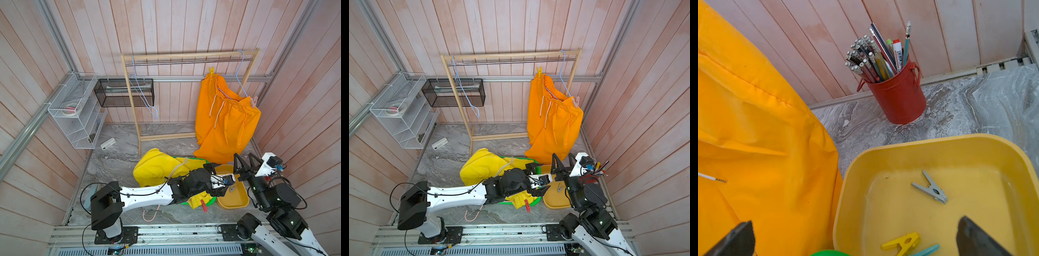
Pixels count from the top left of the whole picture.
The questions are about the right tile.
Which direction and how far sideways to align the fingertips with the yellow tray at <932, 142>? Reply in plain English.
Maybe 11.4 centimetres right.

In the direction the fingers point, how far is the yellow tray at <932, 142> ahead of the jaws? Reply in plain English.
Around 18.9 centimetres forward.

